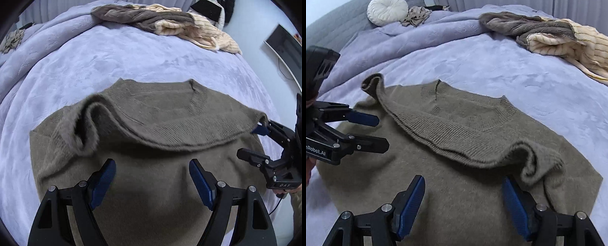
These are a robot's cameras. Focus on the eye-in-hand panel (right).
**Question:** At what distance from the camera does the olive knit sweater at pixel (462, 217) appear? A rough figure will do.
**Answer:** about 0.13 m

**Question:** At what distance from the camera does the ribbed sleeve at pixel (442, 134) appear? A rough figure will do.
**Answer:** about 0.18 m

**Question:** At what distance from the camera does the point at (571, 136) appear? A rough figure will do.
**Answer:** about 0.17 m

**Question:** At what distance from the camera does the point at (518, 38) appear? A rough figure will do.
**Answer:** about 0.37 m

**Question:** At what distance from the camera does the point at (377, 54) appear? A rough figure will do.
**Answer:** about 0.44 m

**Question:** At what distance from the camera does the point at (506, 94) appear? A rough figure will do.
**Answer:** about 0.24 m

